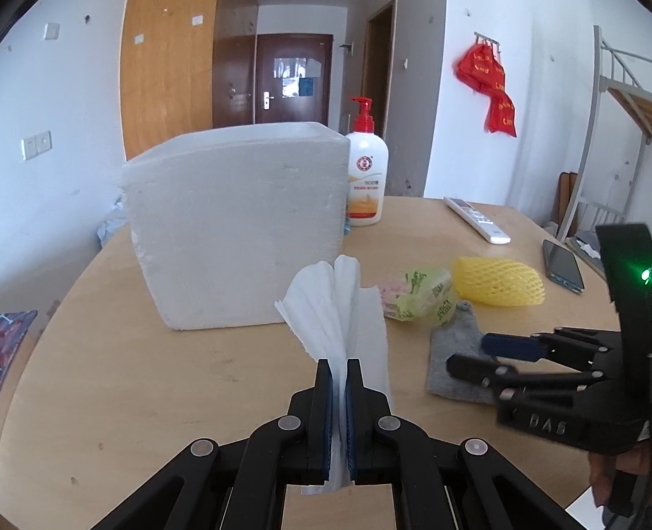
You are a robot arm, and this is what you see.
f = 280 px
the surface at (x=554, y=151) z-depth - 158 centimeters.
the surface at (x=147, y=337) z-depth - 23 centimeters.
spatial distance the surface at (x=398, y=69) to the surface at (x=147, y=337) - 235 centimeters.
the surface at (x=418, y=191) vs the surface at (x=176, y=284) nearer - The surface at (x=176, y=284).
nearer to lens (the surface at (x=403, y=188) / the surface at (x=290, y=321)) - The surface at (x=290, y=321).
depth reading for the surface at (x=398, y=69) - 177 centimeters.
the surface at (x=418, y=191) / the surface at (x=403, y=188) distance - 25 centimeters.
straight-line distance the surface at (x=290, y=321) to the surface at (x=176, y=284) - 13 centimeters.
